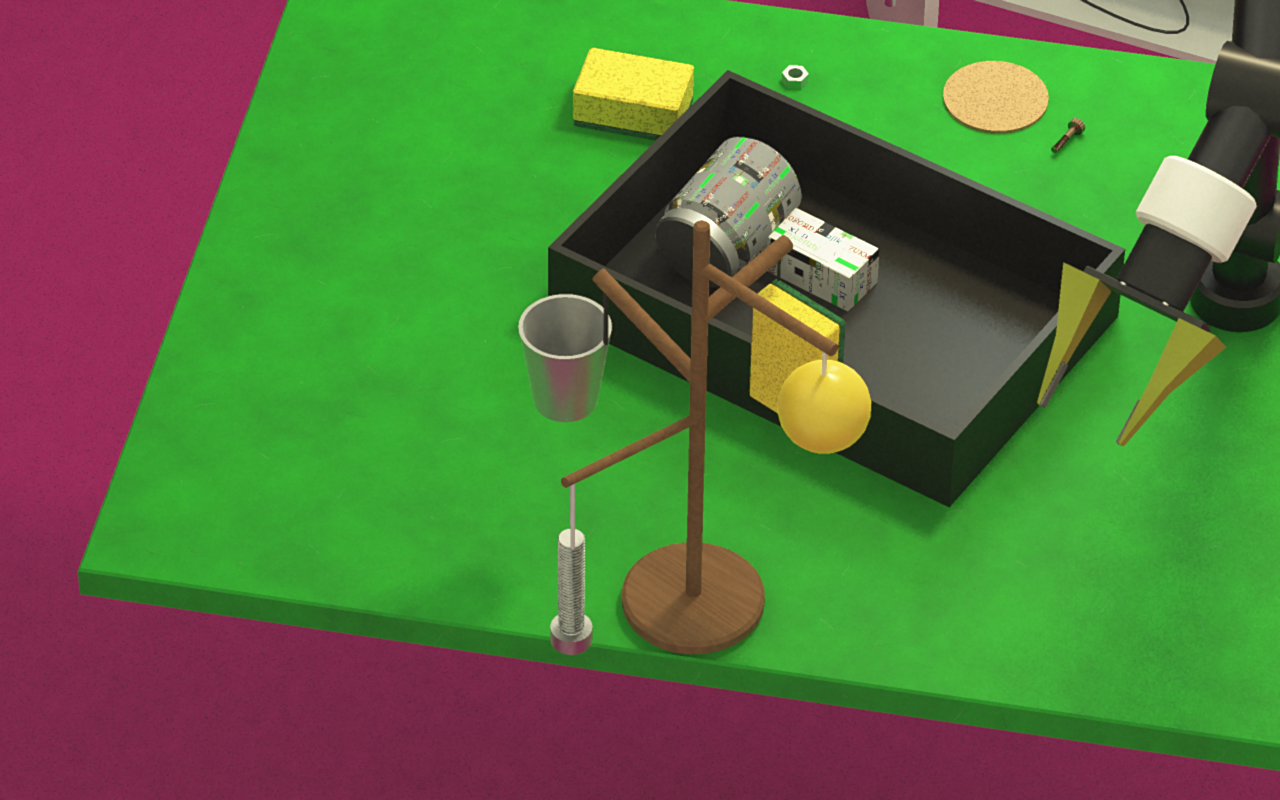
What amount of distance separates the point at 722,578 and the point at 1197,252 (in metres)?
0.539

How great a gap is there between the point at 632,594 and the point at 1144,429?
44.9cm

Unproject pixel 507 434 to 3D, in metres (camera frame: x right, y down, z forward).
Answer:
(-0.104, 0.027, 4.016)

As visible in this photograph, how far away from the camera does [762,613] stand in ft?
12.718

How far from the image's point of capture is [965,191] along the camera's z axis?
162.29 inches

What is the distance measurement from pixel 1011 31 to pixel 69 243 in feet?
3.422

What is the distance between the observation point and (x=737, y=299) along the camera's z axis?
412.3 cm

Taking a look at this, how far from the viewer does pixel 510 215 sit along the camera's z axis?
4195mm

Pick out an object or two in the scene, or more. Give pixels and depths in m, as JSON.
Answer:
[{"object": "nut", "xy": [797, 73], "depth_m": 4.317}, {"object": "bolt", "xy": [1073, 130], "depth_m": 4.261}]

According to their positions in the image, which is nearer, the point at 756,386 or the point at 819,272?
the point at 756,386

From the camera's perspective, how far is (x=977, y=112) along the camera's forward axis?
168.69 inches

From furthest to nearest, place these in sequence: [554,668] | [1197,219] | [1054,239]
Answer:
[554,668], [1054,239], [1197,219]

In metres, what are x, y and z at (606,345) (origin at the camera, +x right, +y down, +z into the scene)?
(-0.025, -0.040, 3.786)

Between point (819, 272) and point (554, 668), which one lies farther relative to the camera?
point (554, 668)

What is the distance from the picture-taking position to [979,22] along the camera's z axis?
216.17 inches

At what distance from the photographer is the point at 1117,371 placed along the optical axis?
4.072 meters

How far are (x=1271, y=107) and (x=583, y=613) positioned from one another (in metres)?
0.643

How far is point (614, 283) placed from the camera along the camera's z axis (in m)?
3.731
